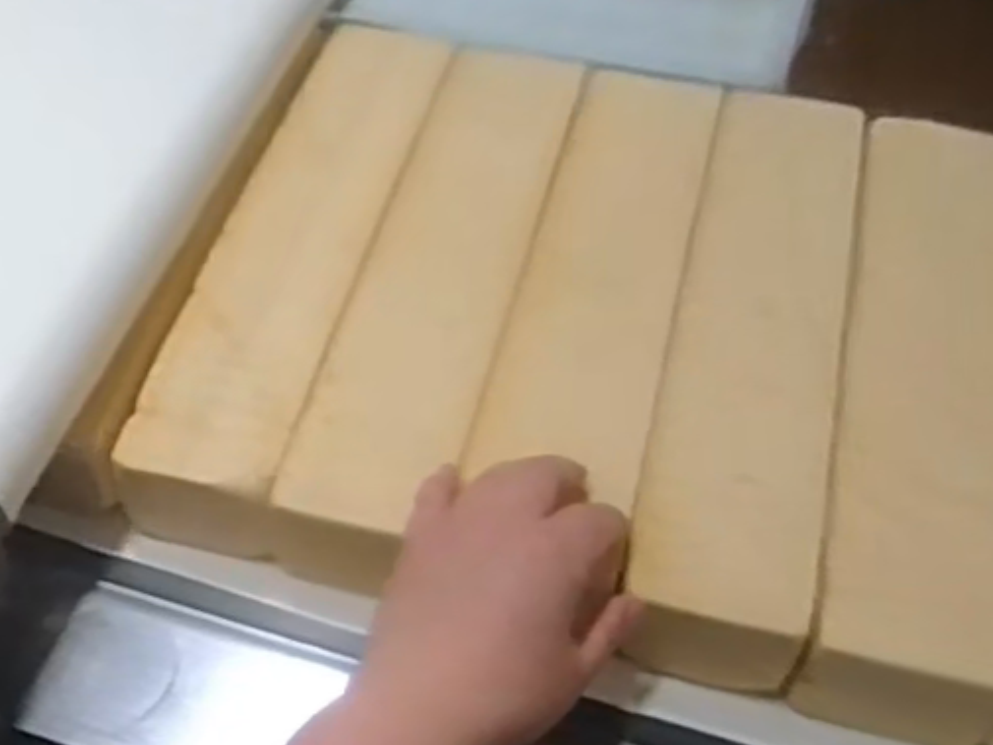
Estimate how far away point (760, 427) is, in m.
0.569
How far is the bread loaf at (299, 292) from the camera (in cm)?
65.4
